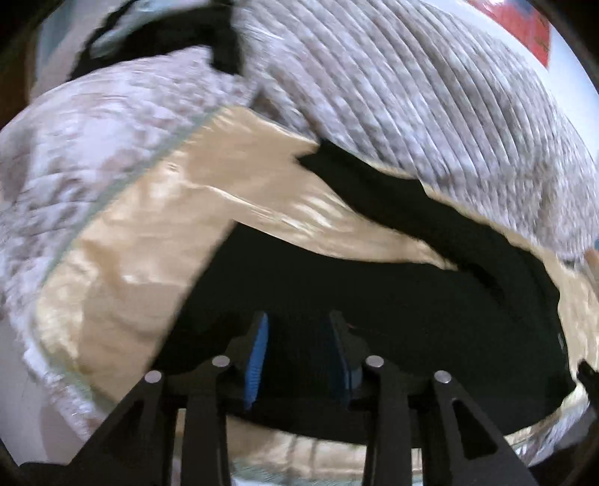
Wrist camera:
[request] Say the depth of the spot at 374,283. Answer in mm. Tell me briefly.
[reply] It's 206 mm away.
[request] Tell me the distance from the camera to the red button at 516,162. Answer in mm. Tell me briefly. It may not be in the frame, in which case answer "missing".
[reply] missing
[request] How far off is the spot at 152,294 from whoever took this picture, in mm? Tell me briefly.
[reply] Approximately 148 mm.
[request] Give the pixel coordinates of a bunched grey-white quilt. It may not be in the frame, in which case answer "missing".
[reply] 430,94
